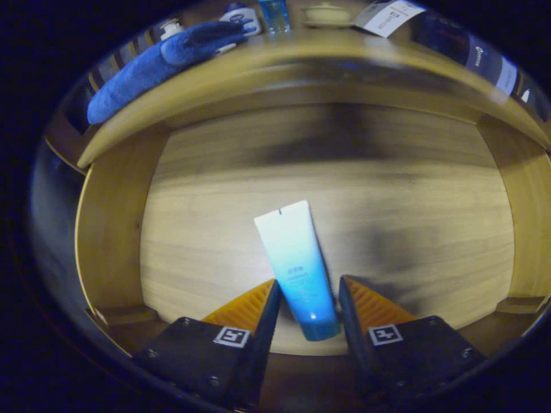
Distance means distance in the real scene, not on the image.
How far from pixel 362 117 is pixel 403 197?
10.9cm

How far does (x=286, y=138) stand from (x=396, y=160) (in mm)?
109

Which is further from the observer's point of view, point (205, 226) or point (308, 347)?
point (205, 226)

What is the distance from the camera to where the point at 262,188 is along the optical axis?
16.4 centimetres

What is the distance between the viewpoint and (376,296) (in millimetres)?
92

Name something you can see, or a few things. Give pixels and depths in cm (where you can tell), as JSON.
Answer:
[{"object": "tan countertop", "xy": [307, 54]}, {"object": "pale wood-grain drawer", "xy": [215, 189], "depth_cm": 17.7}]

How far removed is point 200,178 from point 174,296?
145 millimetres

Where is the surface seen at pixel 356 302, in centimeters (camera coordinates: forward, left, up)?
(9.0, -4.6, -6.6)

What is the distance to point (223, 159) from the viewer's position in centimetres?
18.7

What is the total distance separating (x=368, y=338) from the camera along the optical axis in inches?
2.08

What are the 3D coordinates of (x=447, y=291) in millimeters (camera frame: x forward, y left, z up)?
(92, -142, -84)

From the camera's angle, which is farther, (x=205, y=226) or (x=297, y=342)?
(x=205, y=226)

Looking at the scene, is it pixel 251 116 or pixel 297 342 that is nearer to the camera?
pixel 297 342

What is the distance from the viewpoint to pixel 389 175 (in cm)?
13.9

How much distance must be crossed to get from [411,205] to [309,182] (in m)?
0.090

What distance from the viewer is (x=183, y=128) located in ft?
0.758

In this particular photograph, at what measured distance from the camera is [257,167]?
0.567 feet

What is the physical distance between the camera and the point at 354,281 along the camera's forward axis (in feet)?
0.372
